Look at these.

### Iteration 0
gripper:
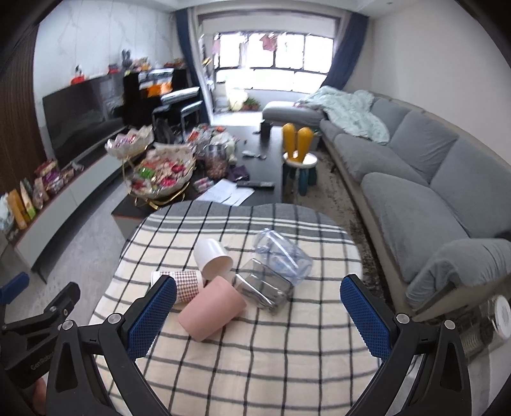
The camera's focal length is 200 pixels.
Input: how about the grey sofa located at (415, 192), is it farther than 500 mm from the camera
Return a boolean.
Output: True
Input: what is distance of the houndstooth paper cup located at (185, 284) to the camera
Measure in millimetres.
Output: 314
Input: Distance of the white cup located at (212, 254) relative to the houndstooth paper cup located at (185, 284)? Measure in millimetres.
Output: 73
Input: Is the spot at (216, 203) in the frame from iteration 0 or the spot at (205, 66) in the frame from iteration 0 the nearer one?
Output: spot at (216, 203) in the frame from iteration 0
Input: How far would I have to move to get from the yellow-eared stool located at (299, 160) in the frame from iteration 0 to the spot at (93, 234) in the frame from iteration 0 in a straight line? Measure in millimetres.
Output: 1628

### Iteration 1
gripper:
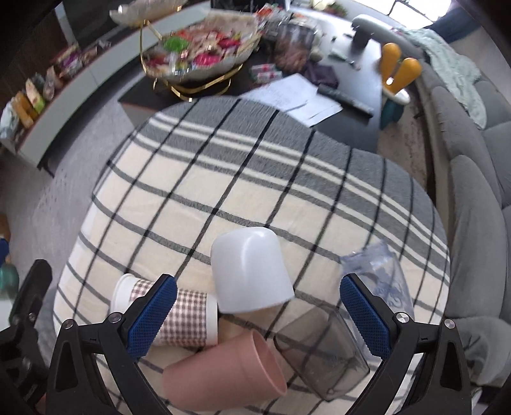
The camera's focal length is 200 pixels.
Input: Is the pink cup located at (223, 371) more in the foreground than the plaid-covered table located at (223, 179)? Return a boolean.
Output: True
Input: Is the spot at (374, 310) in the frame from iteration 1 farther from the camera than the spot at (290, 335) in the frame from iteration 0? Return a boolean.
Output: False
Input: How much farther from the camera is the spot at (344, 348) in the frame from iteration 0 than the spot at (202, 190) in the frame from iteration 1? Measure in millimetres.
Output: 51
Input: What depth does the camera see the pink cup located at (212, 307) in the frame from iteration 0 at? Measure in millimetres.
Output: 278
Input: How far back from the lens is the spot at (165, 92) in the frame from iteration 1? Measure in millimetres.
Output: 382
